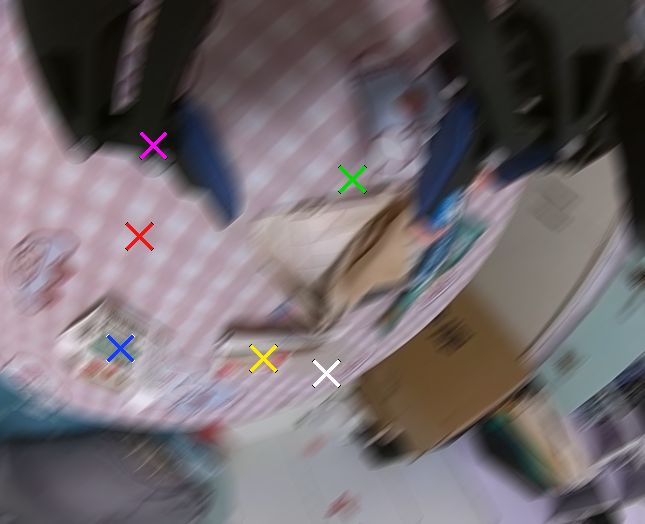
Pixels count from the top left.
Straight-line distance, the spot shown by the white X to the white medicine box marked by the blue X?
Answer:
roughly 24.6 cm
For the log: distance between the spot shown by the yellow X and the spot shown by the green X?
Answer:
roughly 15.1 cm
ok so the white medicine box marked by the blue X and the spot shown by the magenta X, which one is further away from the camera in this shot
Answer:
the white medicine box marked by the blue X
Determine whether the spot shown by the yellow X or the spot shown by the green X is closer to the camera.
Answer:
the spot shown by the green X
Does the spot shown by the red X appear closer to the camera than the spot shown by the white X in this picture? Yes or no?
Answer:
yes
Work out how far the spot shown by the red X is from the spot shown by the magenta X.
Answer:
roughly 9.5 cm
